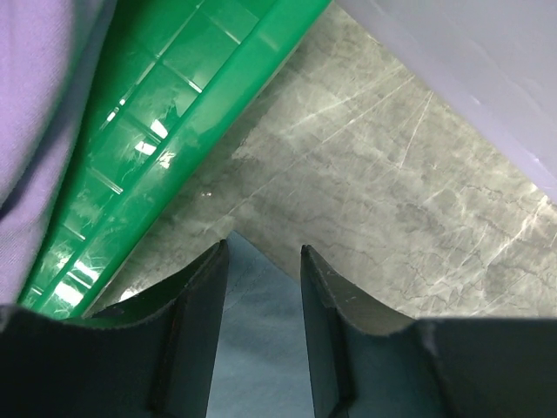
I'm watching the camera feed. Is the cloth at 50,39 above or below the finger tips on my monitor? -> Above.
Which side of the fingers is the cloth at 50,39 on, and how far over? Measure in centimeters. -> Left by 6.6cm.
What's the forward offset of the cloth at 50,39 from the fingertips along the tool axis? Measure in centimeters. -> 2.7cm.
